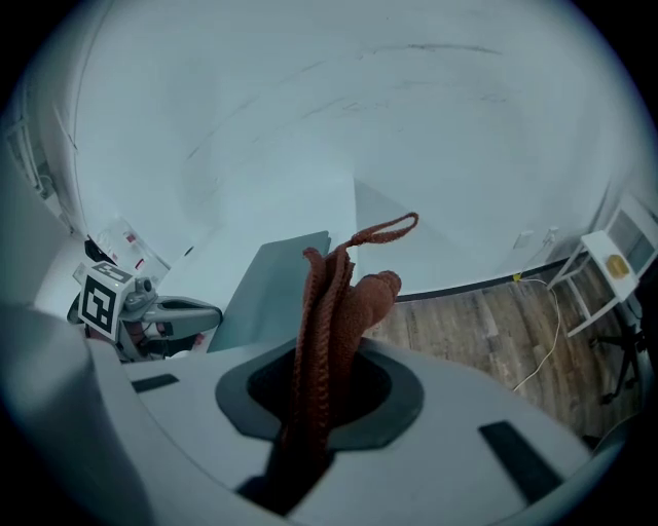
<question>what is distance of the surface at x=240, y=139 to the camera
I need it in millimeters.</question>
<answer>Roughly 360 millimeters.</answer>
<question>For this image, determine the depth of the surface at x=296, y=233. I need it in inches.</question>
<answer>Roughly 12.0 inches.</answer>
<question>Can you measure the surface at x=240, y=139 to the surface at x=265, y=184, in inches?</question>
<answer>Roughly 6.5 inches.</answer>
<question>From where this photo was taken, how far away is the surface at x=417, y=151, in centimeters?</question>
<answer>Roughly 34.3 centimeters.</answer>
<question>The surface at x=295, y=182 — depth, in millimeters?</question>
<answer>Roughly 453 millimeters.</answer>
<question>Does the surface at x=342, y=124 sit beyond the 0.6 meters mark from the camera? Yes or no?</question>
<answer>No.</answer>
